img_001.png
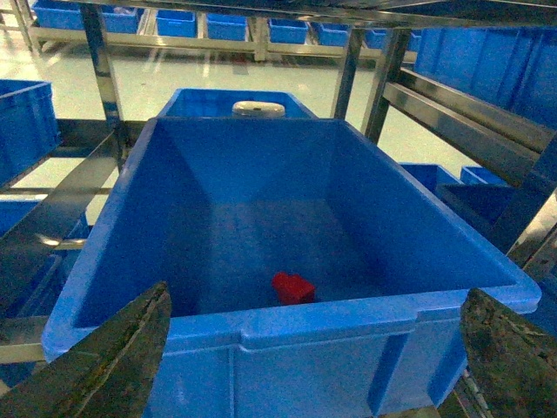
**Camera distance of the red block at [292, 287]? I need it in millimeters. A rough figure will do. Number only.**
464

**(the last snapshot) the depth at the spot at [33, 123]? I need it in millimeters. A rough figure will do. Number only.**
846

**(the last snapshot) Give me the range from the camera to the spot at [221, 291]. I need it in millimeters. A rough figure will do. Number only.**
493

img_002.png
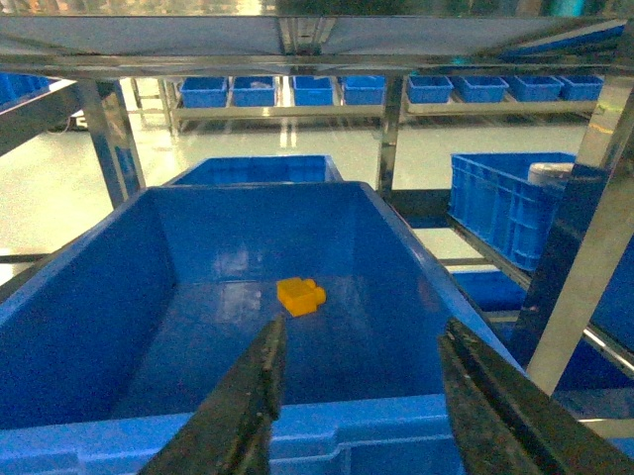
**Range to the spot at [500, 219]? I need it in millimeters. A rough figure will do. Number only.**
814

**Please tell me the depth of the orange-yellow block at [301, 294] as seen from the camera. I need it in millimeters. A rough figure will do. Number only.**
587

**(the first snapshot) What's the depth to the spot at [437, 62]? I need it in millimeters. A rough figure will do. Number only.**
984

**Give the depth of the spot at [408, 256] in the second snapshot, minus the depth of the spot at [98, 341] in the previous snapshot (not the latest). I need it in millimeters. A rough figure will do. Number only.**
311

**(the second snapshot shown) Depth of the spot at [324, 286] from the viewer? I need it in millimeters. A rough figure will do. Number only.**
652

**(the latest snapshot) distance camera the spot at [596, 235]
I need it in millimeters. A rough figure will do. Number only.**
287

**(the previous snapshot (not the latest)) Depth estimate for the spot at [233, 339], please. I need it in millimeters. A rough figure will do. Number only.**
211

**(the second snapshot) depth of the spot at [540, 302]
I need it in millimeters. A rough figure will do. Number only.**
345

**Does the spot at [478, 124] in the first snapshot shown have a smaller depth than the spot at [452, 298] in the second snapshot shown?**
No

